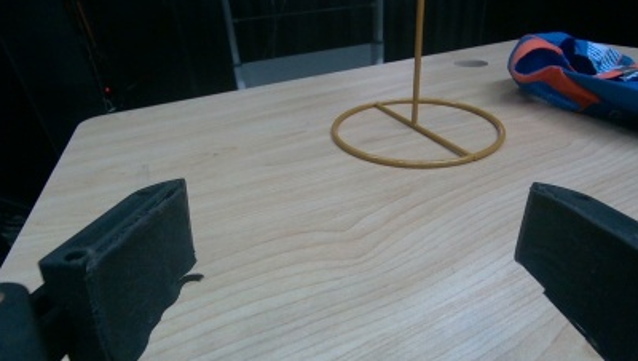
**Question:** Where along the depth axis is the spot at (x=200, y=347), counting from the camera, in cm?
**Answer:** 15 centimeters

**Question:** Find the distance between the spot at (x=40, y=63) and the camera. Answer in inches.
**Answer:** 45 inches

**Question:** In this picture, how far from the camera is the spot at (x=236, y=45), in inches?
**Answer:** 67 inches

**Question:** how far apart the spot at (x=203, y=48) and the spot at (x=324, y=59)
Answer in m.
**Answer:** 0.61 meters

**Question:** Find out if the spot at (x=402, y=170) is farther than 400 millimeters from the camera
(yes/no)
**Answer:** No

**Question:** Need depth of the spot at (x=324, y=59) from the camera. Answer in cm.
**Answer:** 184 centimeters

